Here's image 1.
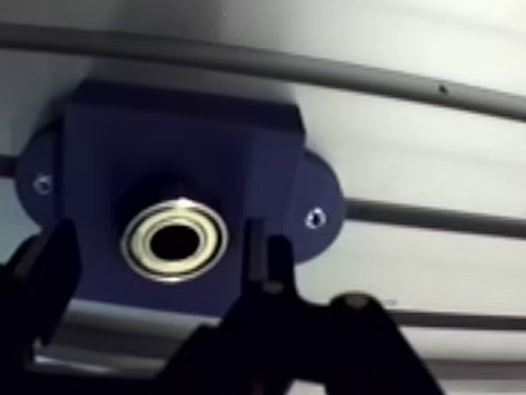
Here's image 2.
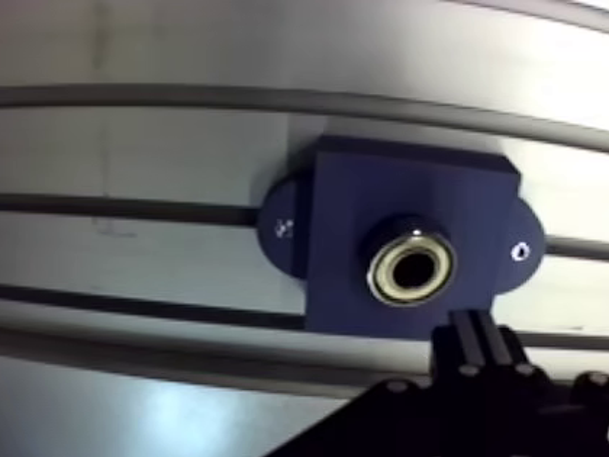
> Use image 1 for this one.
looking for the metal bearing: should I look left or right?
left
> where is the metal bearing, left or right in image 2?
right
